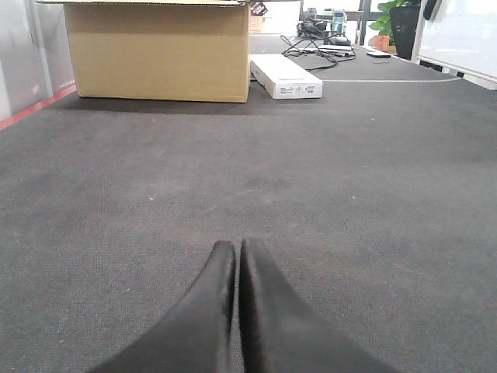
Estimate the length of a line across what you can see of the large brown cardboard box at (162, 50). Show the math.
Actual span ~ 44.6 cm
Edge pixels: (71, 50), (248, 50)
Span in the image = 248 - 71 = 177 px
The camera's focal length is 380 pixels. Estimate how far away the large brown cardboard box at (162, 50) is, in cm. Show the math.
Depth = focal length * actual span / span in the image = 380 * 44.6 / 177 = 95.8 cm
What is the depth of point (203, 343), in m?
0.065
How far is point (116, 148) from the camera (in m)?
0.699
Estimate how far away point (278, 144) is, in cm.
71.9
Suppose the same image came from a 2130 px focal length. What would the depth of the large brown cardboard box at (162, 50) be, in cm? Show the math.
Depth = focal length * actual span / span in the image = 2130 * 44.6 / 177 = 536.7 cm
